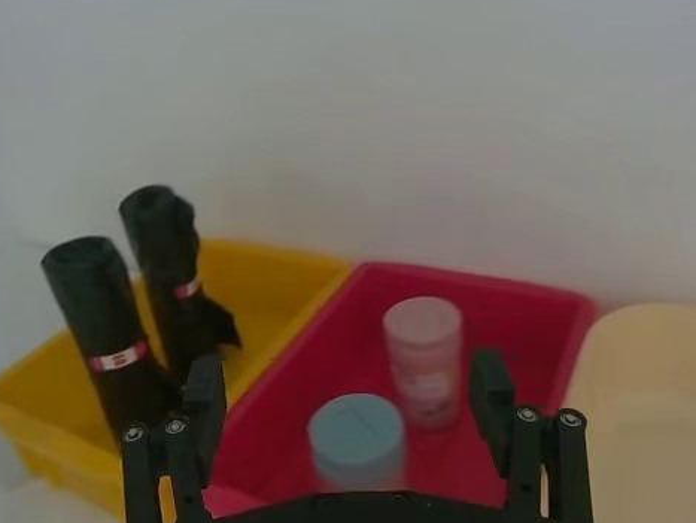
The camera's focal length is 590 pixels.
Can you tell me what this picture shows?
A robot gripper's view of colorful bins holding jars and black cylindrical objects, in front of a pale wall.
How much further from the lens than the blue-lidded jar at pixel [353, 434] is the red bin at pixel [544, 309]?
The camera's distance to the red bin at pixel [544, 309] is greater than its distance to the blue-lidded jar at pixel [353, 434] by 4.6 inches.
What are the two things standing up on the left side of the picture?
Two black cylinders with red and white bands
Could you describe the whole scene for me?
A yellow bin and a red bin sit side by side in front of a plain pale wall, with a cream-colored object at the right. The yellow bin holds two black cylindrical objects with red and white bands, while the red one holds a container with a blue lid and another with a pale top. Dark gripper fingers reach in from the bottom of the slightly blurry view.
